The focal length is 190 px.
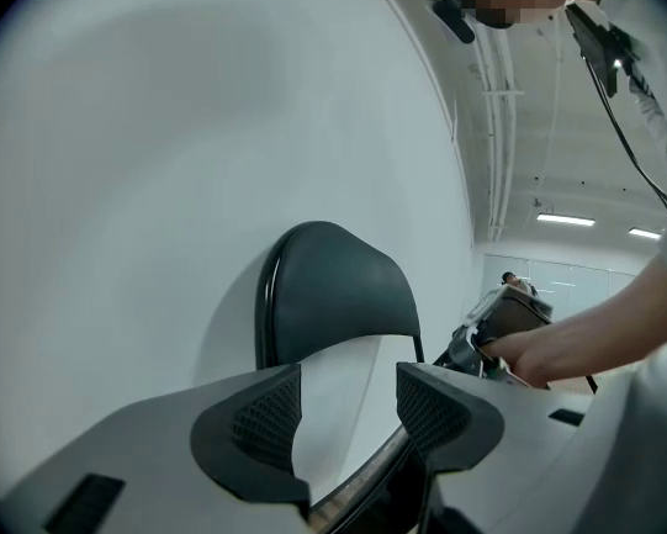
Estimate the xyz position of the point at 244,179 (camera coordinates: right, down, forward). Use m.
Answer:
(-0.112, -0.110, 0.214)

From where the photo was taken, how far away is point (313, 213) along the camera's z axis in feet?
0.99

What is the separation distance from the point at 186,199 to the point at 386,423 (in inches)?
40.46

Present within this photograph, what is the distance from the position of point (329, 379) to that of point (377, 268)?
260 mm

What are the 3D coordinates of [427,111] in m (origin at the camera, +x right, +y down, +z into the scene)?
(0.442, -0.775, 0.699)

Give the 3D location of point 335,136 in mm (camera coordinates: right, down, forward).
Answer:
(1, -248, 314)

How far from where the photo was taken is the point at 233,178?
203 mm

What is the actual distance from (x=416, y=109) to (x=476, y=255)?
465.2cm

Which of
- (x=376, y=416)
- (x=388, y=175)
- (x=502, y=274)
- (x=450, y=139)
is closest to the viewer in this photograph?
(x=388, y=175)

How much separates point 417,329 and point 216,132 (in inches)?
22.16

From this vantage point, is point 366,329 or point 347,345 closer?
point 366,329

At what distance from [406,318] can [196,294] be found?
1.377 feet

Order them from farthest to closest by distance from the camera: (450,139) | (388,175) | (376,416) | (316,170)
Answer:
1. (450,139)
2. (376,416)
3. (388,175)
4. (316,170)

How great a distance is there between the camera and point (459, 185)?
1449mm

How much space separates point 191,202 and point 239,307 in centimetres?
13.7

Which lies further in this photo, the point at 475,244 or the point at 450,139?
the point at 475,244

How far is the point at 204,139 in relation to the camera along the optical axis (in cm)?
16.9

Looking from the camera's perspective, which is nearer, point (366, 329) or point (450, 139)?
point (366, 329)

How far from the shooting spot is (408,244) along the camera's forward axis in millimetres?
606

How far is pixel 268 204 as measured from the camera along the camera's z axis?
0.24m

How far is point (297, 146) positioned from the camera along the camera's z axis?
10.27 inches

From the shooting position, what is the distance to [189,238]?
0.578ft

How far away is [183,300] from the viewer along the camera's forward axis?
0.17 metres
